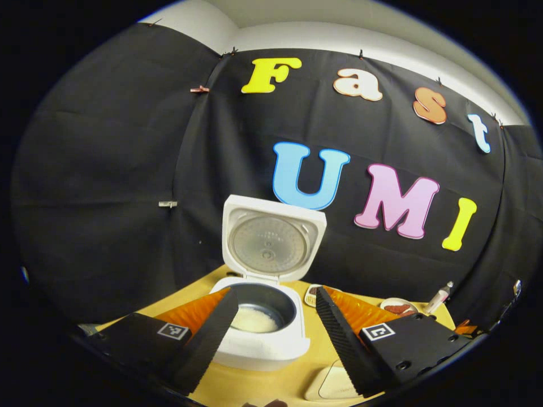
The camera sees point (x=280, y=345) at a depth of 22.0 cm.
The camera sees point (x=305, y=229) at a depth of 41.2 cm.
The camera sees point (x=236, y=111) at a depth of 81.6 cm.
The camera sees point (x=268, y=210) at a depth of 39.2 cm.
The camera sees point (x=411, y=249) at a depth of 62.9 cm.
